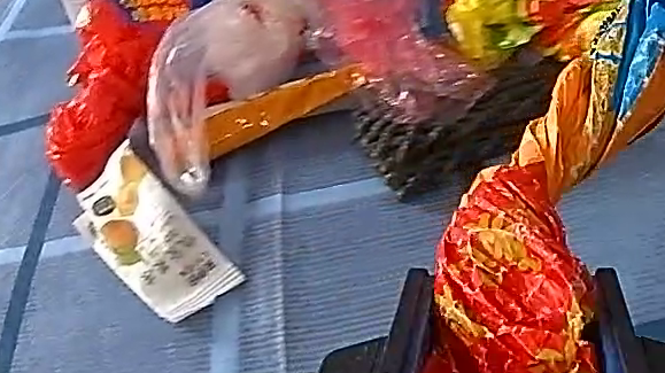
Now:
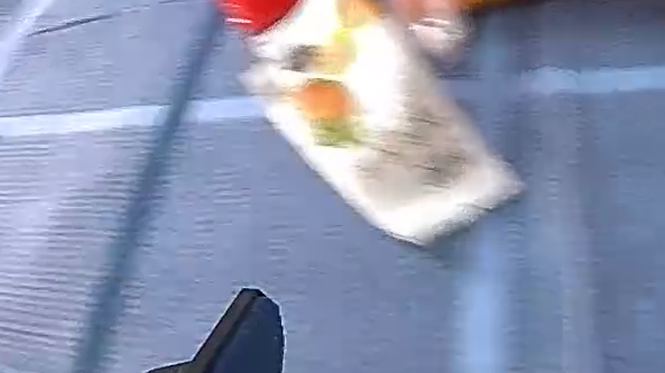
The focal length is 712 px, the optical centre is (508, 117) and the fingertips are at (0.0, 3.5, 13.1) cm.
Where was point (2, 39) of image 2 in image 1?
out of view
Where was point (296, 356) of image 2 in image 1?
out of view
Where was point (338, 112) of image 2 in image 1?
[128, 241]
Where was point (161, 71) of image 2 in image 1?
[19, 221]
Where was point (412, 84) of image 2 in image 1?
[173, 217]
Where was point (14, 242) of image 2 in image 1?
out of view
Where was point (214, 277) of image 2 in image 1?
[65, 358]
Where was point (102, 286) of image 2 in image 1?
out of view
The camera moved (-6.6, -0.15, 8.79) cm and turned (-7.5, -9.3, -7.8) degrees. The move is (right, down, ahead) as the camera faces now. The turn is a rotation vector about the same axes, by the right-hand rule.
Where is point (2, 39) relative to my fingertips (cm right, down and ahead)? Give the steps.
Match in image 1: out of view, so can't triangulate
Depth by eye ≈ 25.2 cm
Right of the camera ≈ -22.1 cm
Down from the camera ≈ -3.4 cm
Offset = (right, down, depth) - fingertips = (-22.1, -3.4, 25.2) - (0.0, 3.5, 13.1) = (-22.1, -6.9, 12.1) cm
Is that point where the fingertips would close? no
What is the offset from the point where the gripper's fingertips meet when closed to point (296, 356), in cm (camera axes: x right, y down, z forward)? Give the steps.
Match in image 1: out of view, so can't triangulate
Depth by eye ≈ 15.7 cm
Right of the camera ≈ -5.0 cm
Down from the camera ≈ 5.7 cm
Offset = (right, down, depth) - fingertips = (-5.0, 5.7, 15.7) - (0.0, 3.5, 13.1) = (-5.0, 2.2, 2.6) cm
Is that point where the fingertips would close? no
